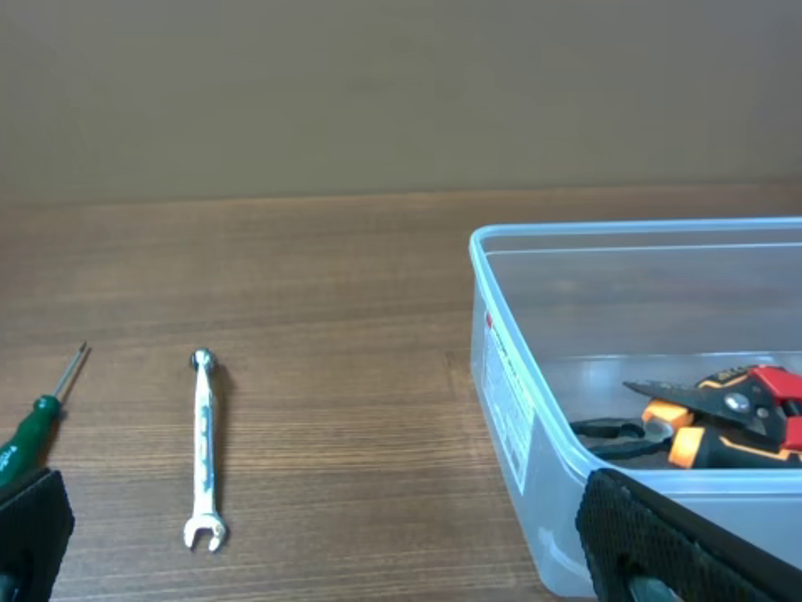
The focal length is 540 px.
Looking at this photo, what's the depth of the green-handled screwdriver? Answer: The camera is 29.8 cm from the green-handled screwdriver.
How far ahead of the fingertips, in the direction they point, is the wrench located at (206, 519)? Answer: 12.4 cm along the approach axis.
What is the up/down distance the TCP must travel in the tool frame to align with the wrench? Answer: Approximately 14.4 cm down.
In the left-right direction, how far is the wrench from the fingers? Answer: Maybe 6.1 cm left.
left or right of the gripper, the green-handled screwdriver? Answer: For the green-handled screwdriver, it's left.
